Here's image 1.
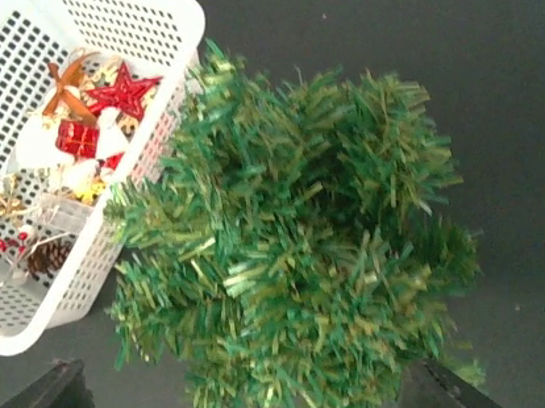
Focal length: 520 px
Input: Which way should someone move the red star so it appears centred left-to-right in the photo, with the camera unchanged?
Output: right
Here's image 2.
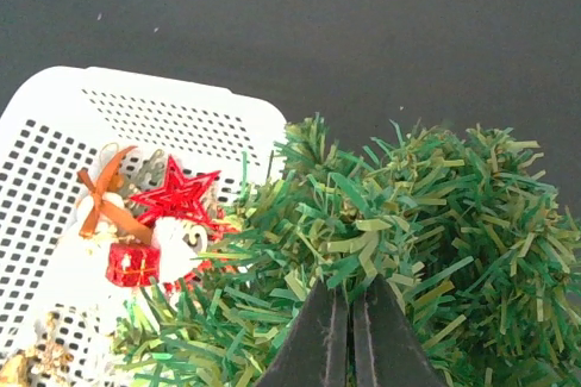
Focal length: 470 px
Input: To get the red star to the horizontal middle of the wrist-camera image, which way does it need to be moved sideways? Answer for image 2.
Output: right
